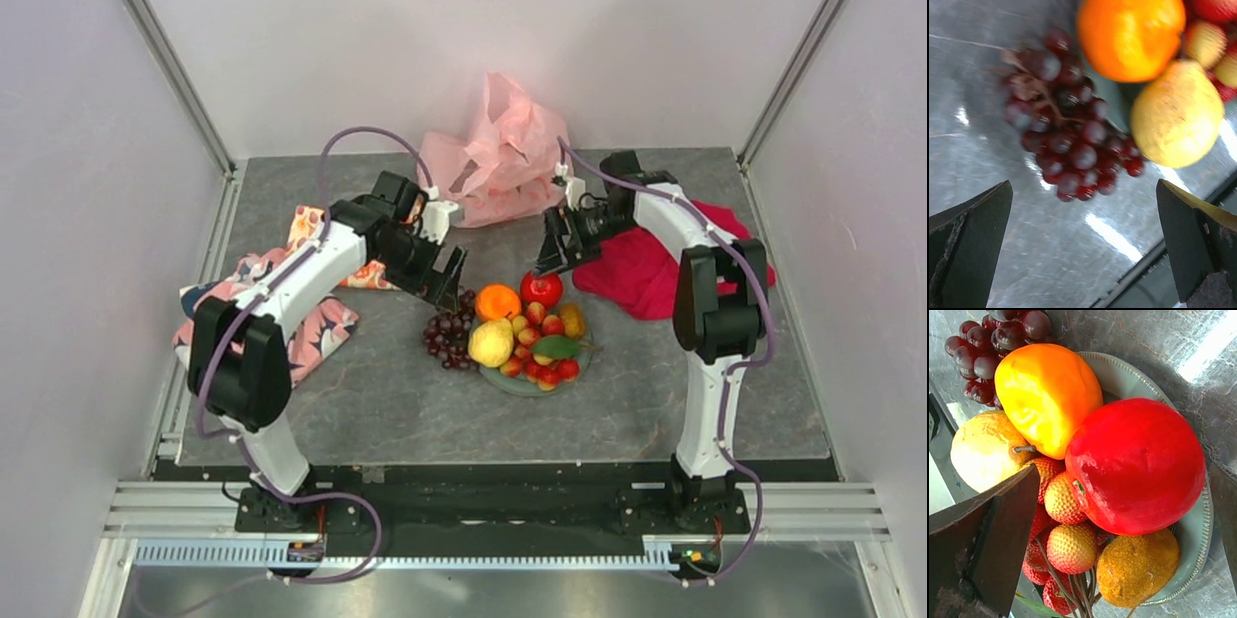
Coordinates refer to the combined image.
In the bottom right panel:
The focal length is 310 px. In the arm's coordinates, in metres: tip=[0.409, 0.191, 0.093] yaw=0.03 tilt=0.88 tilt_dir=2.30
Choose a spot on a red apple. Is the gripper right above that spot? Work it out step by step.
Red apple: pixel (1141, 455)
Where the gripper would land: (1124, 475)
Gap right in the picture ≈ 0.004 m
Gap up in the picture ≈ 0.009 m
Picture right, in the arm's axes = (cos(yaw), sin(yaw)) = (cos(0.03), sin(0.03)) = (1.000, 0.030)
Picture up, in the arm's axes = (-sin(yaw), cos(yaw)) = (-0.030, 1.000)
Move = gap right × picture right + gap up × picture up = 0.004 × (1.000, 0.030) + 0.009 × (-0.030, 1.000) = (0.004, 0.009) m
Goal = tip + move = (0.409, 0.191) + (0.004, 0.009) = (0.413, 0.200) m
Distance to move = √(0.004² + 0.009²) = 0.010 m
Lined up (within 0.02 m)? 0.010 < 0.02, so yes
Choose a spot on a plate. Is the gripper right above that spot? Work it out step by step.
Plate: pixel (1137, 379)
Where the gripper would land: (1124, 475)
Gap right in the picture ≈ -0.036 m (measured parallel to the ground, though from here the point appears right of the landing spot)
Gap up in the picture ≈ 0.042 m
Picture right, in the arm's axes = (cos(yaw), sin(yaw)) = (cos(0.03), sin(0.03)) = (1.000, 0.030)
Picture up, in the arm's axes = (-sin(yaw), cos(yaw)) = (-0.030, 1.000)
Move = gap right × picture right + gap up × picture up = -0.036 × (1.000, 0.030) + 0.042 × (-0.030, 1.000) = (-0.037, 0.041) m
Goal = tip + move = (0.409, 0.191) + (-0.037, 0.041) = (0.372, 0.232) m
Distance to move = √((-0.037)² + 0.041²) = 0.055 m
Lined up (within 0.02 m)? 0.055 ≥ 0.02, so no
